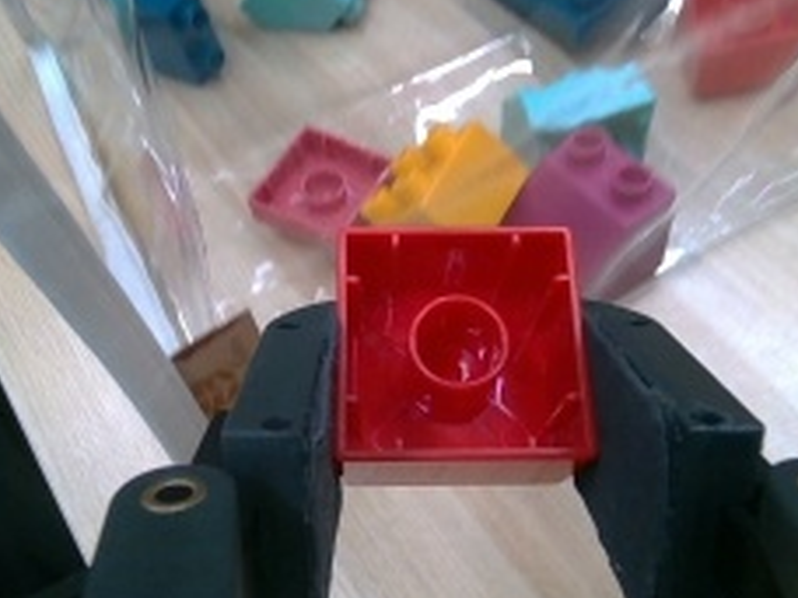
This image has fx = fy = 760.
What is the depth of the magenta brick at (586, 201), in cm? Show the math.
True size: about 3.8 cm
Opposite edges: (539, 164), (659, 260)
Apparent size = sqrt((659 - 539)^2 + (260 - 164)^2) = 154 px
Distance from the camera = focal length * true size / apparent size = 760 * 3.8 / 154 = 18.8 cm
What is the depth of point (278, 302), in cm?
21.5
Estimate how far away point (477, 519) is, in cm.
17.7
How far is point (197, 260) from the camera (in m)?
0.225
